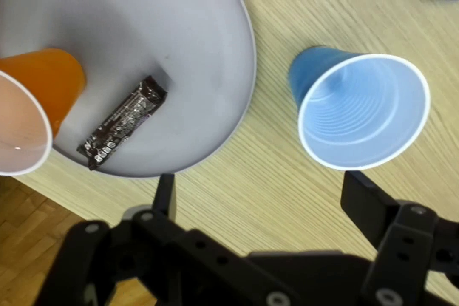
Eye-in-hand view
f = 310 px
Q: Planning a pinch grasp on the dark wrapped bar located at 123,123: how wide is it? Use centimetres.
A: Maybe 3.0 centimeters.
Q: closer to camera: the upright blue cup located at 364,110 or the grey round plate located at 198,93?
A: The upright blue cup is closer.
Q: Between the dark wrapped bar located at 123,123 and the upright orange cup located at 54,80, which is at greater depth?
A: The dark wrapped bar sits farther back.
